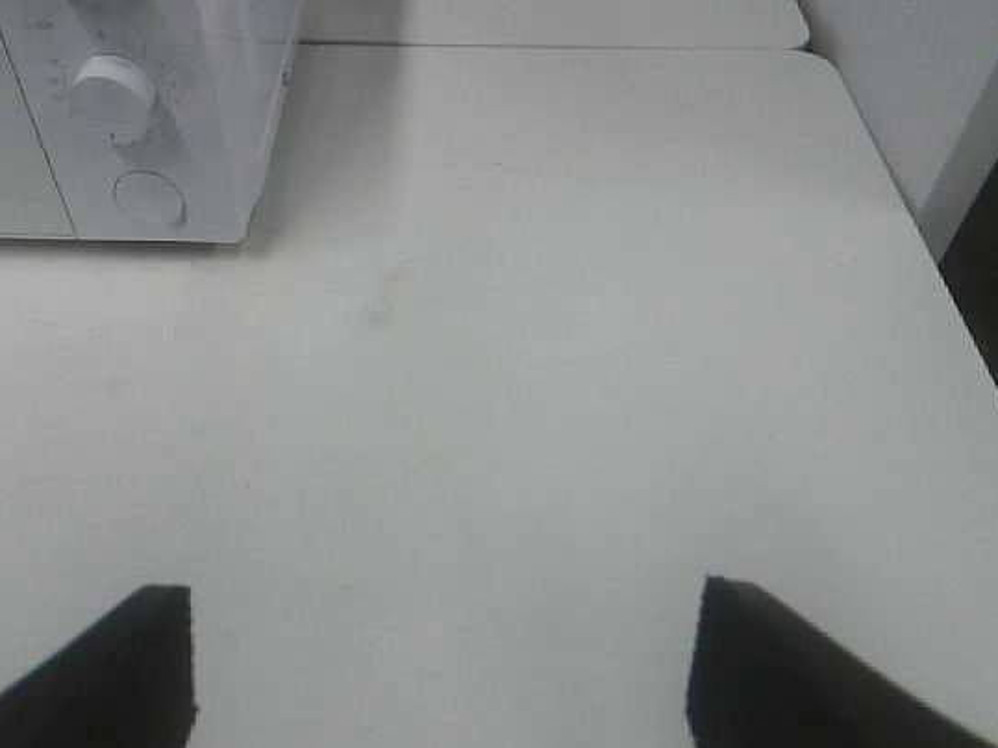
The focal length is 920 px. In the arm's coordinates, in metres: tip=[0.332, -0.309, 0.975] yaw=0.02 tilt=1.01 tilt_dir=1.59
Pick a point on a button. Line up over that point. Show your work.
Button: at (150, 197)
Where the gripper would land: below the image
Offset right in the image: about -0.147 m
Offset up in the image: about 0.339 m
Image right, in the arm's axes = (cos(yaw), sin(yaw)) = (cos(0.02), sin(0.02)) = (1.000, 0.020)
Image up, in the arm's axes = (-sin(yaw), cos(yaw)) = (-0.020, 1.000)
Move = offset right * image right + offset up * image up = -0.147 * (1.000, 0.020) + 0.339 * (-0.020, 1.000) = (-0.154, 0.336) m
New position = tip + move = (0.332, -0.309) + (-0.154, 0.336) = (0.178, 0.027) m
Distance to move = sqrt((-0.154)^2 + 0.336^2) = 0.370 m
Already lined up (within 0.02 m)? 0.370 >= 0.02, so no
